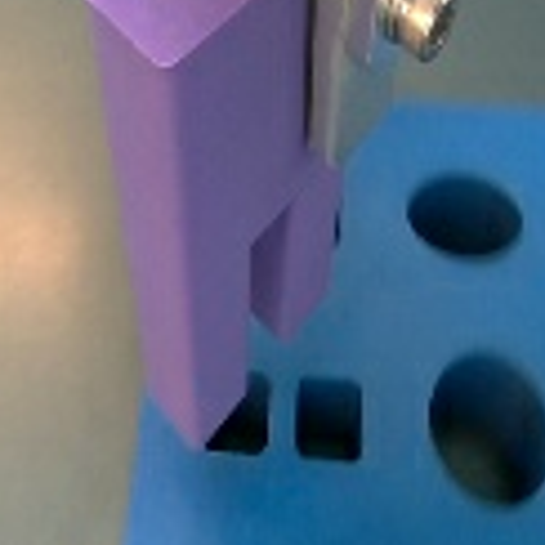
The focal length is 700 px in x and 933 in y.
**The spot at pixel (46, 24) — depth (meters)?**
About 0.387 meters.

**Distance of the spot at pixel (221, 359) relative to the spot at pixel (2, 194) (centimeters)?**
About 21.9 centimeters.

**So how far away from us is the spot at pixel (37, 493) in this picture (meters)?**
About 0.286 meters.

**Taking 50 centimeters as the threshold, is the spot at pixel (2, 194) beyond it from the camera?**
No.

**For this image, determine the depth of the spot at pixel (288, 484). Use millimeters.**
About 238 millimeters.

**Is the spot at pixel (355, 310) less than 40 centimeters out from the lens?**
Yes.

